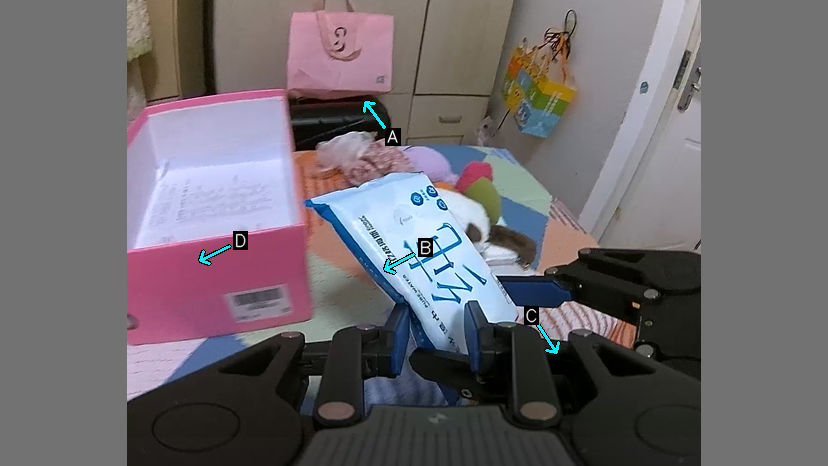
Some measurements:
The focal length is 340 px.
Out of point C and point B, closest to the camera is point C.
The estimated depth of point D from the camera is 8 in.
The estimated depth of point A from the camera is 40 in.
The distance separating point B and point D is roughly 5 in.
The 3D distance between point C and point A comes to 41 in.
